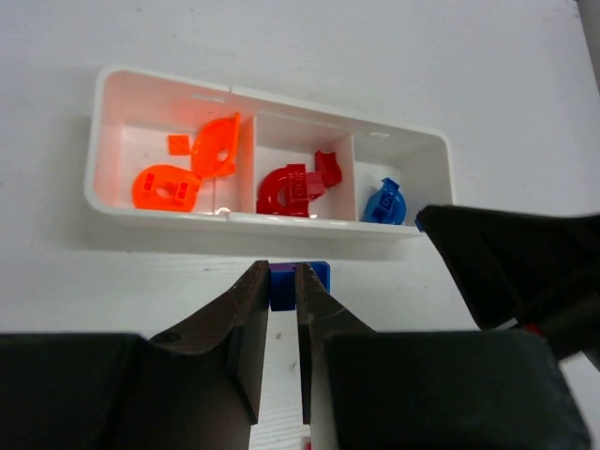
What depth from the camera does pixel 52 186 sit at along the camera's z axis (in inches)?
10.06

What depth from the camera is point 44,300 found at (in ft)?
0.789

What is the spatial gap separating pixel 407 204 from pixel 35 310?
318 mm

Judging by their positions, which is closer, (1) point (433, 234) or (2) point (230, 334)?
(2) point (230, 334)

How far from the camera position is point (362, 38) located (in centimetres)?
40.0

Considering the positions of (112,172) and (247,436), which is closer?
(247,436)

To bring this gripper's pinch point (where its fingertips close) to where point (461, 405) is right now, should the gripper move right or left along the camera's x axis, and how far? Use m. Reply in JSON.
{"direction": "right", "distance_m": 0.019}

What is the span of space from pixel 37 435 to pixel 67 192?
27.6 cm

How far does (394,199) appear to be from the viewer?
341 millimetres

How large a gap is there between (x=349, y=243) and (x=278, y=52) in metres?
0.196

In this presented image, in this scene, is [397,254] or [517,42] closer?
[397,254]

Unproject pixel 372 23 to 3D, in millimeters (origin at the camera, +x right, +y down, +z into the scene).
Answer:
(80, -234, 412)

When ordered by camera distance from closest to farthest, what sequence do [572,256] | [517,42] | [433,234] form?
[572,256]
[433,234]
[517,42]

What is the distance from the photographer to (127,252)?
0.266m

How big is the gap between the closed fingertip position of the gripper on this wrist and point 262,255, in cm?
15.8

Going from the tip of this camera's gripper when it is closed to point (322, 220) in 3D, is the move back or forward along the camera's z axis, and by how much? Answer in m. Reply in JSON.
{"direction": "forward", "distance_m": 0.113}

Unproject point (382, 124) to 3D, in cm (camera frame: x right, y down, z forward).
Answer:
(6.6, -8.8, 30.4)

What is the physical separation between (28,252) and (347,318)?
0.247 metres

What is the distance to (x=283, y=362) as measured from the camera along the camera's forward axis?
0.294 meters

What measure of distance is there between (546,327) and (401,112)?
0.971 feet

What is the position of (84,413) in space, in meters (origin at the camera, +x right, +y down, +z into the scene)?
(-0.018, 0.015, 0.030)

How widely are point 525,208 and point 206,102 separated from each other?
39.8 cm

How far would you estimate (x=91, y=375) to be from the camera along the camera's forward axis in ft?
0.103

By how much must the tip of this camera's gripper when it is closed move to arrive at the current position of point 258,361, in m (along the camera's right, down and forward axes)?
(-0.007, 0.022, -0.043)

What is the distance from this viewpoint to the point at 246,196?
285 millimetres

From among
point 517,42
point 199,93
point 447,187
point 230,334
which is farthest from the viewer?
point 517,42

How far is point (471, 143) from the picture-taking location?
435 millimetres
